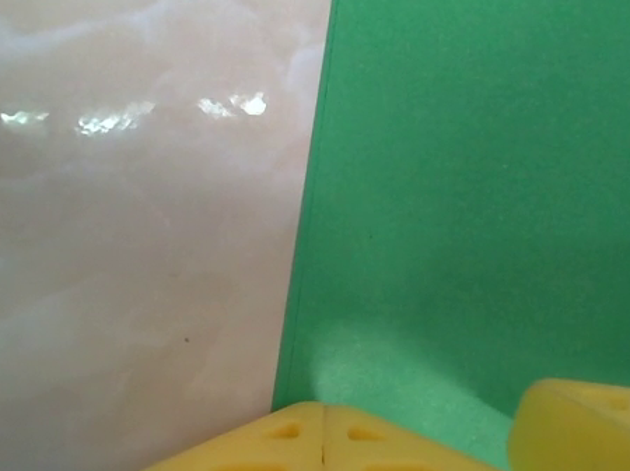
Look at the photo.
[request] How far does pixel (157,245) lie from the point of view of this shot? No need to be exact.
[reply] 7 cm from the camera.
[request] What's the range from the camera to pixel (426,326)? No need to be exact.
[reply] Its depth is about 10 cm.
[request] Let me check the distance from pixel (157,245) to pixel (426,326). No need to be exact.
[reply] roughly 5 cm
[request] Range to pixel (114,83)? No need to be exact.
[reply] It's 6 cm away.
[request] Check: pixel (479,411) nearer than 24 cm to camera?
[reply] yes
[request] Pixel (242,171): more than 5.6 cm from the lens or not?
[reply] yes
